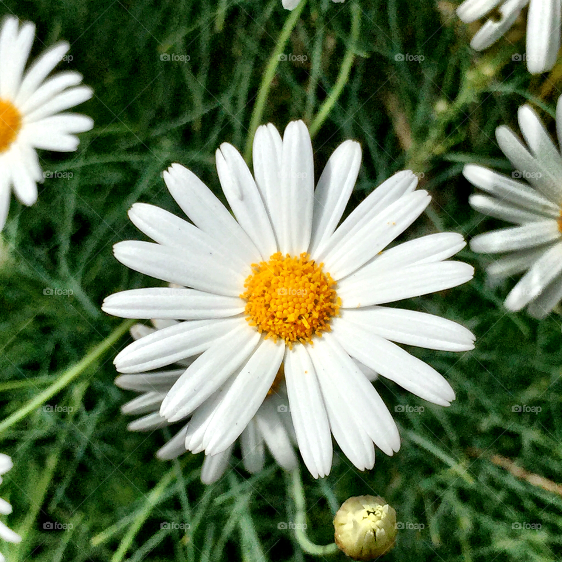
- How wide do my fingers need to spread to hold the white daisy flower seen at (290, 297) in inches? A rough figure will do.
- 2 inches
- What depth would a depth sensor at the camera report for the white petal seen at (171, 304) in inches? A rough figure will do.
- 5 inches
